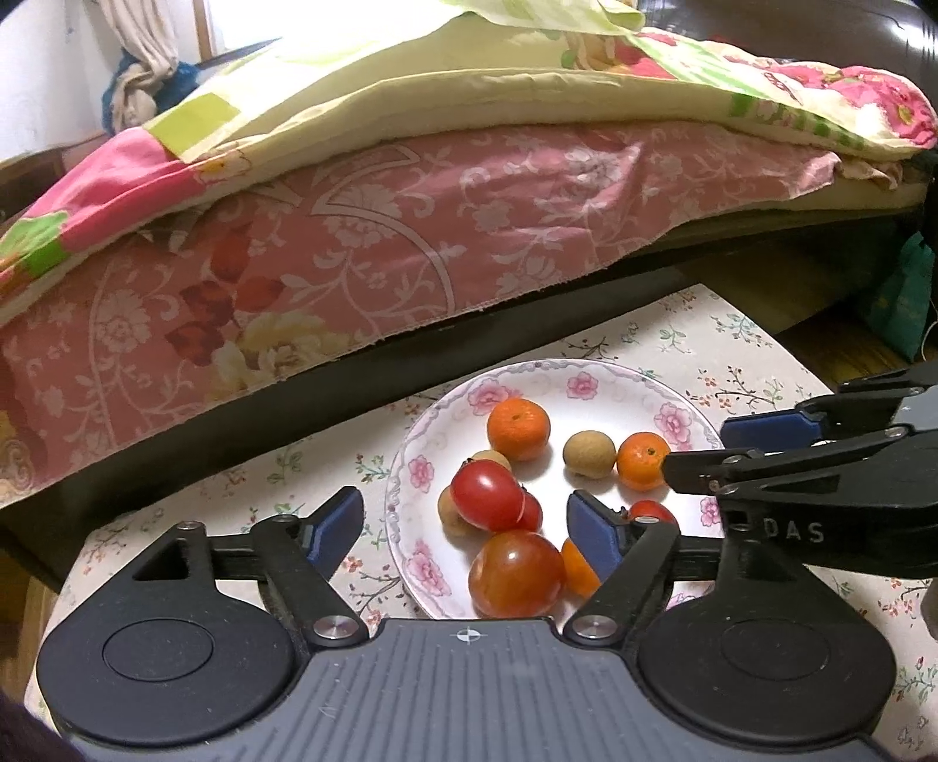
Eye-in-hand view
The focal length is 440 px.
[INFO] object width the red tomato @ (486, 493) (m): 0.033
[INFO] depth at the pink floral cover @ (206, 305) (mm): 221
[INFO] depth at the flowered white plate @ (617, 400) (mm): 261
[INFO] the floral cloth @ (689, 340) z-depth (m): 0.321
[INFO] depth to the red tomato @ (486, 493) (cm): 18.6
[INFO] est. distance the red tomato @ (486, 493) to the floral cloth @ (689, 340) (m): 0.234
